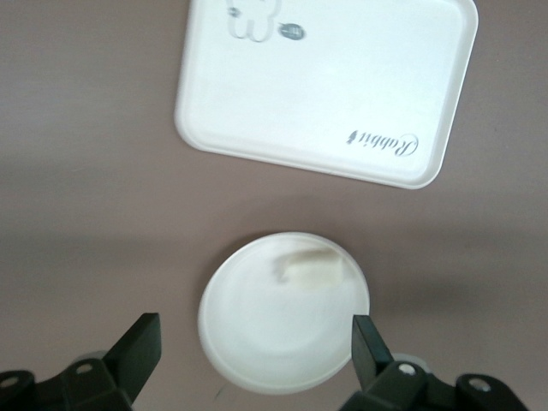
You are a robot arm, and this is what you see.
Input: Would a rightward motion of the gripper carry it away from the bun at 312,270? Answer yes or no.
Output: no
Input: To place the plate at 274,335 at the bun at 312,270, would a person move it down or up in the picture?
Output: up
Input: Is the gripper's fingertip position past the plate at 274,335 after moving 0.59 m forward? Answer yes or no.
Output: yes
